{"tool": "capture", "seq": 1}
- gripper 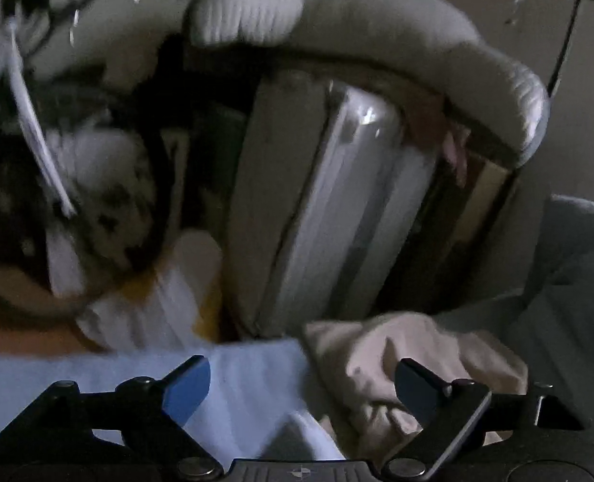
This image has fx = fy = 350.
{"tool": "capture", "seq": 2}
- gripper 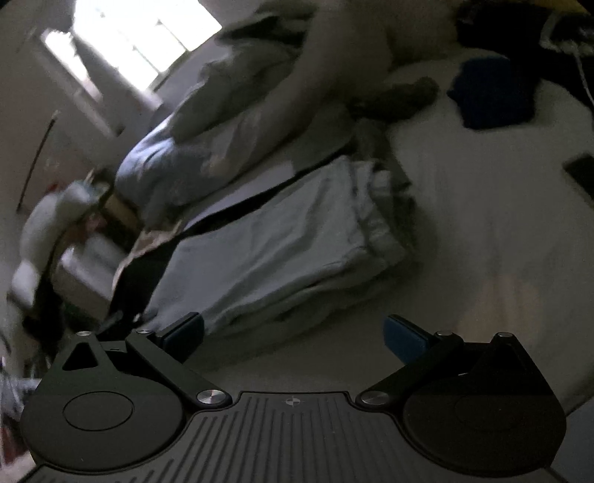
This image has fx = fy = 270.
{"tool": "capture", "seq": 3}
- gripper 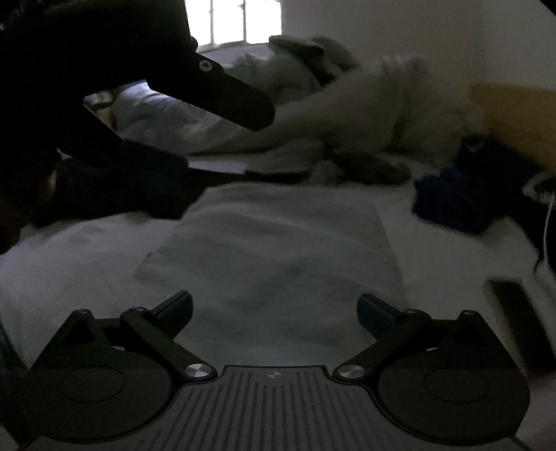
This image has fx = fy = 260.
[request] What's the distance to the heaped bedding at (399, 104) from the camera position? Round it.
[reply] About 69 centimeters.
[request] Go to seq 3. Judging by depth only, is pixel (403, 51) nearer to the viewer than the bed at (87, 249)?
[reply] No.
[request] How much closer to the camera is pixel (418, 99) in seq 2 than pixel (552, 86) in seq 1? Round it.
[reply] 21 centimeters.
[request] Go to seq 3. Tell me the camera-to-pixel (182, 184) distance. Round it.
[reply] About 51 centimeters.
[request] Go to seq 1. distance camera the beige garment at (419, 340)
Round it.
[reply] About 42 centimeters.
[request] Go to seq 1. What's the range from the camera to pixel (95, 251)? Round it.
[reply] About 91 centimeters.
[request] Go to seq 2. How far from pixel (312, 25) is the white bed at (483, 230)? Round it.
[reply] About 72 centimeters.
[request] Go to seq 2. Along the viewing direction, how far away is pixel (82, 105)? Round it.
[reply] About 112 centimeters.
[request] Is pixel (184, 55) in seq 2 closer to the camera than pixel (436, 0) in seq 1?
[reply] No.
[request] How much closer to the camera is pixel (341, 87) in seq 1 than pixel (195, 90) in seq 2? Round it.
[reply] 19 centimeters.
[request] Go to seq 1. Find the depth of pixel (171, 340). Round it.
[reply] About 72 centimeters.
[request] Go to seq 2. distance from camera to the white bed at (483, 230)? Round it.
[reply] About 27 centimeters.
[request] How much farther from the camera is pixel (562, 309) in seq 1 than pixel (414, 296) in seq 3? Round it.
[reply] 20 centimeters.
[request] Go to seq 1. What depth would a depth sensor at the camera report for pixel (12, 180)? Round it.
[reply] About 75 centimeters.
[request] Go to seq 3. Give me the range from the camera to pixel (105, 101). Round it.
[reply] About 120 centimeters.
